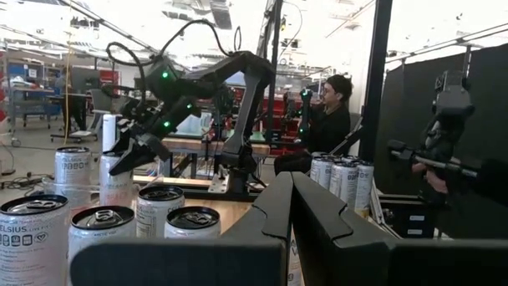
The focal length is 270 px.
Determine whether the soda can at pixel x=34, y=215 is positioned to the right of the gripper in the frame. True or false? false
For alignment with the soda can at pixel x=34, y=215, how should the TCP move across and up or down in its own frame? 242 mm left; 107 mm down
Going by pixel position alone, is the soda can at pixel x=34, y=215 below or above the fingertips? below
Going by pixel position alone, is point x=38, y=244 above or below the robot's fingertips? below
